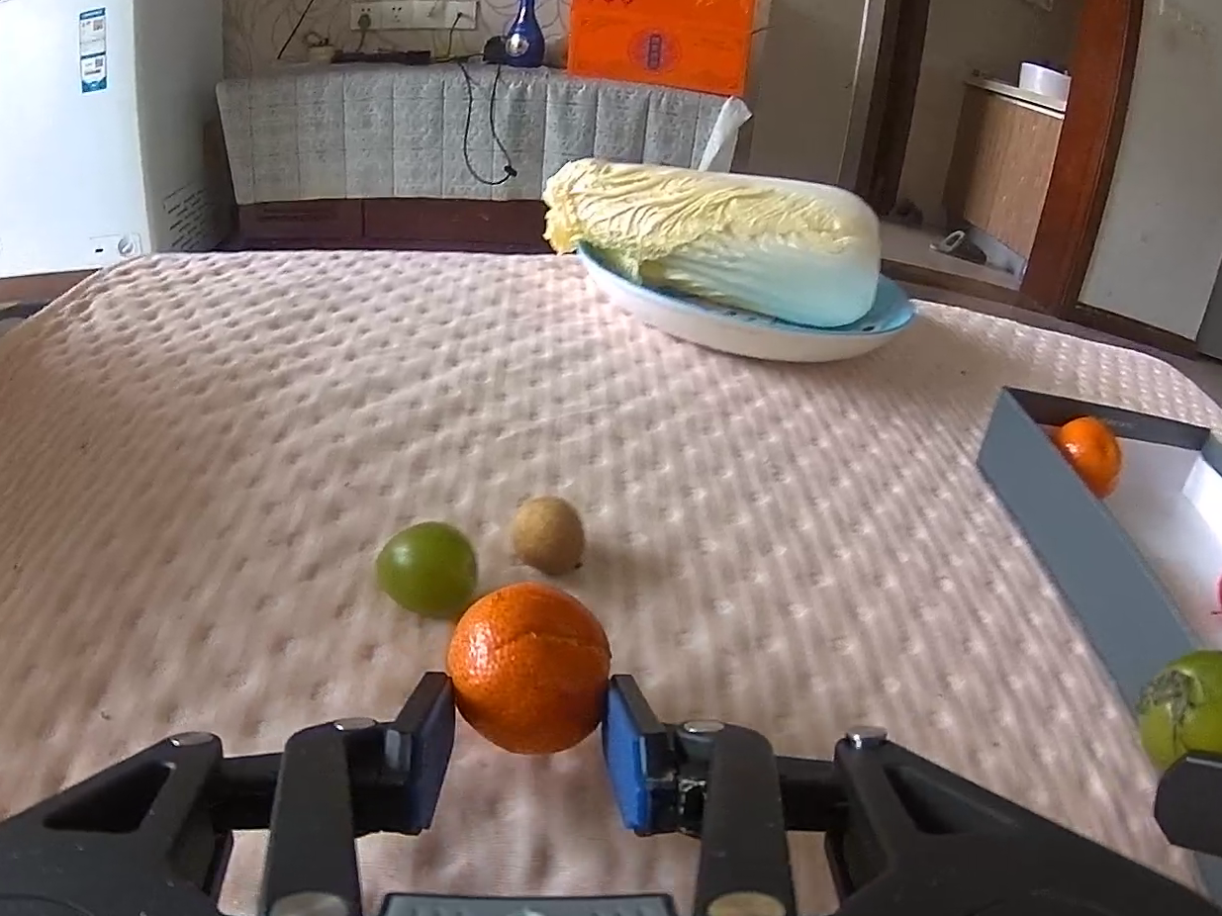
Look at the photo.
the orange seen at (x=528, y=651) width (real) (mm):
33
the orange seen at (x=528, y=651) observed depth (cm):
14.4
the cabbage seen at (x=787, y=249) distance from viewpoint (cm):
36.2
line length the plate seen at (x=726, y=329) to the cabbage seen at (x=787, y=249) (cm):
7.2
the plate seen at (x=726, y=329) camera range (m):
0.341
